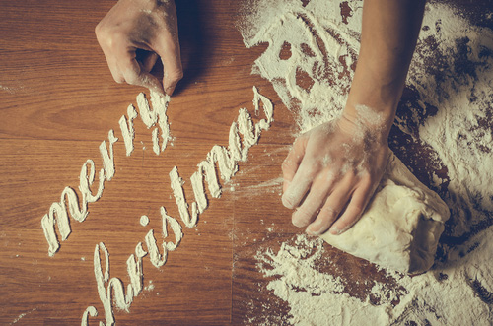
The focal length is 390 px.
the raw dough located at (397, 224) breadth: 0.110 meters
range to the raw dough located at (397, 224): 0.447 meters
